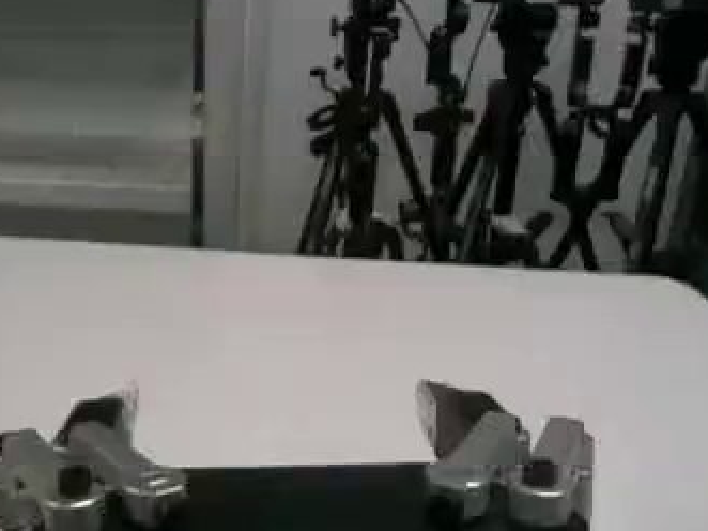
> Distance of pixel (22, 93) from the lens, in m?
Its depth is about 1.371 m.
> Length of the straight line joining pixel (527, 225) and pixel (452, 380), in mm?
~949 mm
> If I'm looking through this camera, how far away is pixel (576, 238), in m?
Maybe 1.359 m.
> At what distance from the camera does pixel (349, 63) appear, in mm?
It's about 1193 mm away.
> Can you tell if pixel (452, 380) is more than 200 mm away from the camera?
yes
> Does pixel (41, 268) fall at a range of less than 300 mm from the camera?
no
